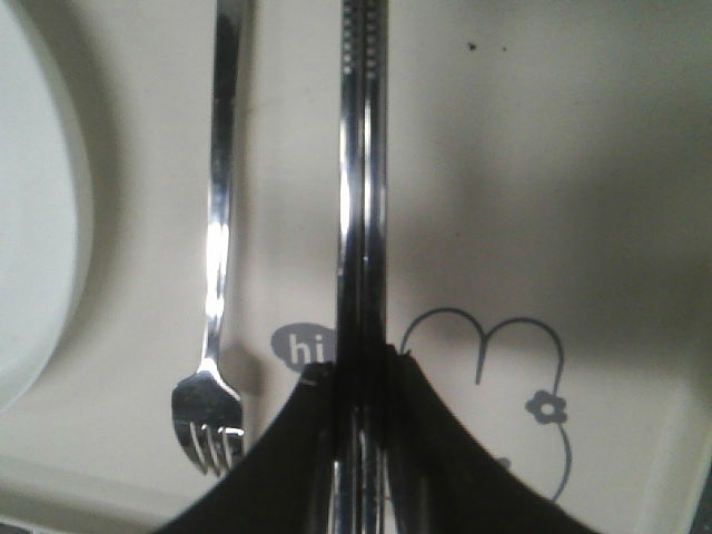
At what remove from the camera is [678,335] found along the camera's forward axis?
154mm

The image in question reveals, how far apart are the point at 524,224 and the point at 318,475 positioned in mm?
101

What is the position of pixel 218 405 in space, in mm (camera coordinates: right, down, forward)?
(-42, 47, 171)

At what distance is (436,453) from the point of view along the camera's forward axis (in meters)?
0.078

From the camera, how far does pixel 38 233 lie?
0.183 m

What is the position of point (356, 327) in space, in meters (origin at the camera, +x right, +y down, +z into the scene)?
(0.001, 0.015, 0.109)

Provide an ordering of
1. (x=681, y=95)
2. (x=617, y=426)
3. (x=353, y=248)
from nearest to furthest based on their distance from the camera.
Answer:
(x=353, y=248) < (x=681, y=95) < (x=617, y=426)

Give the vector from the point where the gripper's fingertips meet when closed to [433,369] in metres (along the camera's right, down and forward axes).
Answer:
(0.022, 0.004, 0.055)

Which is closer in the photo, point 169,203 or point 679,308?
point 679,308

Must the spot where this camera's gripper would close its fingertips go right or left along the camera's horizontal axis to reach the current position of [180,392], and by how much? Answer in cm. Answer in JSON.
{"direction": "left", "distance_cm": 5.6}

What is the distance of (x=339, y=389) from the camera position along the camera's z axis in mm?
108

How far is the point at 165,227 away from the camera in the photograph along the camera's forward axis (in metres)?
0.176

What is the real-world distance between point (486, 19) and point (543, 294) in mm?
77

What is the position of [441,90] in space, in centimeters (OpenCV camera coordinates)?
(2.4, -4.5, 15.0)

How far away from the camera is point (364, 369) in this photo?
109mm

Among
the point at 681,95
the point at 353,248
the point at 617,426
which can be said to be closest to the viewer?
the point at 353,248

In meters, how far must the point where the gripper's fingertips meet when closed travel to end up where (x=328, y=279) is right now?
0.060

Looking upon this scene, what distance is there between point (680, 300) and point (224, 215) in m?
0.133

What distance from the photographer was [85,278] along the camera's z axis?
0.186 m

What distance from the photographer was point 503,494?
6.8 cm

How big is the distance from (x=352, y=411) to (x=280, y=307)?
7.3cm

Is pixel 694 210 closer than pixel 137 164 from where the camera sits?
Yes

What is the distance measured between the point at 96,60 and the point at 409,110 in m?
0.096

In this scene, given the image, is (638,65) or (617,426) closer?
(638,65)

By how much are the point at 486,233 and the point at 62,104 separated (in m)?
0.126

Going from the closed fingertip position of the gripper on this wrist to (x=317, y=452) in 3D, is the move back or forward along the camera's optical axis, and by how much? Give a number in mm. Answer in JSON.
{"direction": "back", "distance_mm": 36}

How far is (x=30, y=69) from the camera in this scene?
0.545 feet
